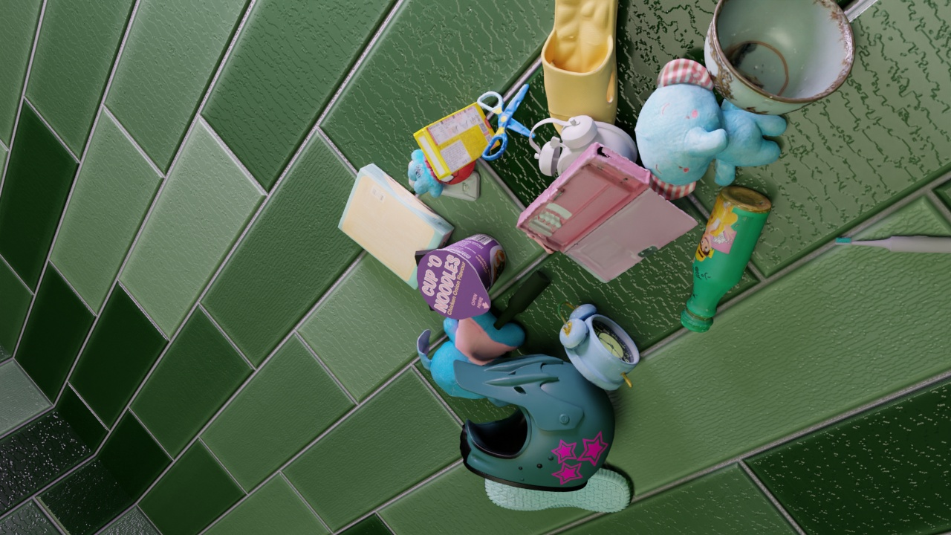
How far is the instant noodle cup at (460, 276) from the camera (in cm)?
111.9
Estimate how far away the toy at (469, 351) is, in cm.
121.7
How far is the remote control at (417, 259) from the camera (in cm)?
120.1
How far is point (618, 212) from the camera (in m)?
0.95
